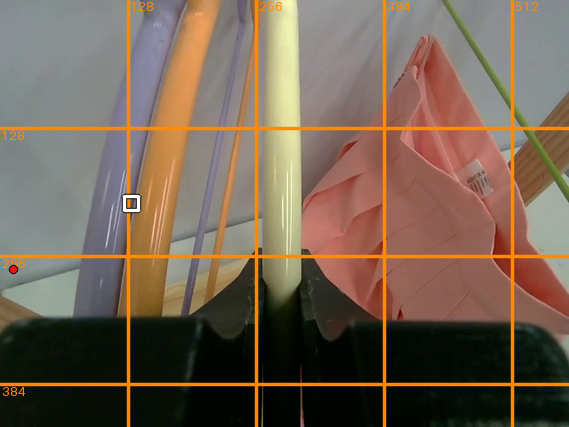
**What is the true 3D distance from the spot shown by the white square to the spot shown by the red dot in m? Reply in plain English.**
Straight-line distance, the spot shown by the white square to the spot shown by the red dot: 0.592 metres.

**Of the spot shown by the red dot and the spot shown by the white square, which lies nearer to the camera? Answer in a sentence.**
Looking at the spot shown by the red dot and the spot shown by the white square, the camera sits closer to the spot shown by the white square.

